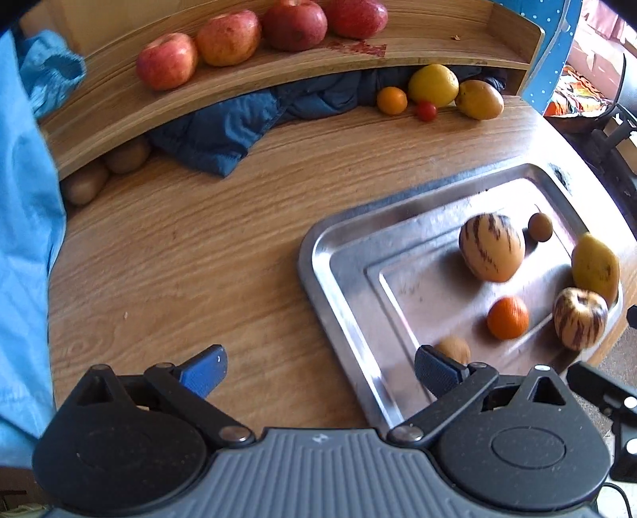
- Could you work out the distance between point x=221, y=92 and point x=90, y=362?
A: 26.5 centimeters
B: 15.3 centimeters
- A: 26.5 centimeters
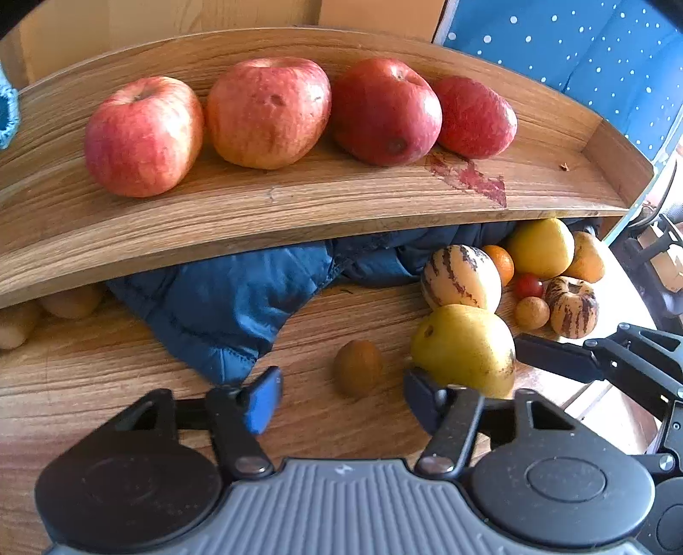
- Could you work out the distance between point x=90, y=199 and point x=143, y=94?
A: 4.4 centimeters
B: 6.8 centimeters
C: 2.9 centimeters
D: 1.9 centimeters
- B: 6.8 centimeters
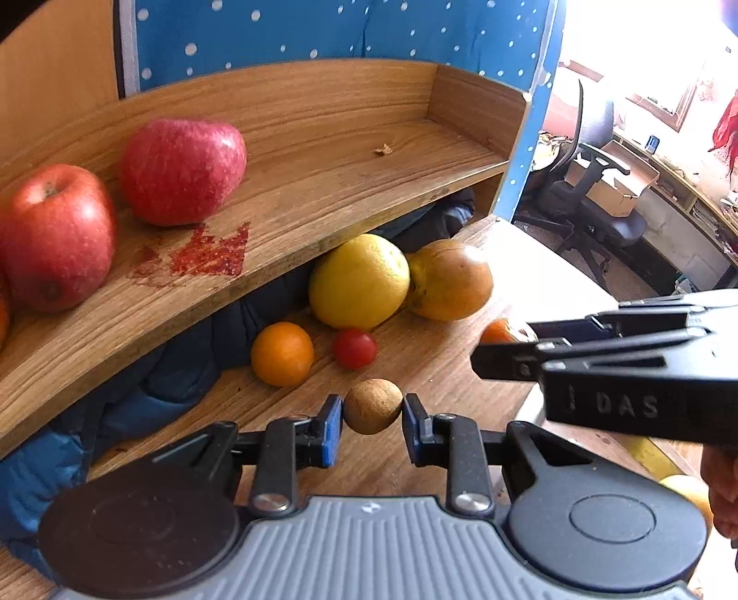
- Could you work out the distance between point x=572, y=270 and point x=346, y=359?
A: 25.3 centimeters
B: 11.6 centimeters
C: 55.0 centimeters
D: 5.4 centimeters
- A: 25.3 centimeters
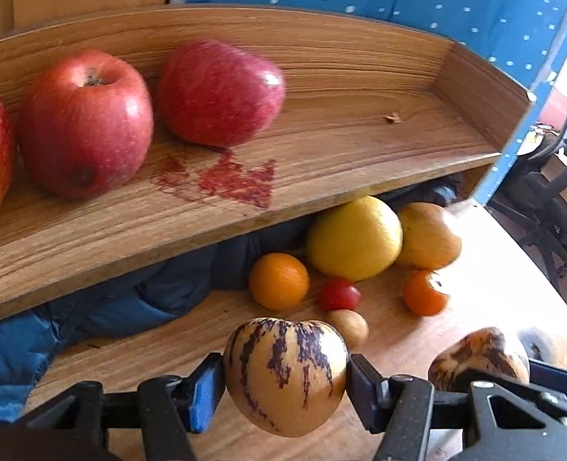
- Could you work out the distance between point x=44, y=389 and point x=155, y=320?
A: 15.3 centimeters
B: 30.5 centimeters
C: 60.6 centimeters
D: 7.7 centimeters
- D: 7.7 centimeters
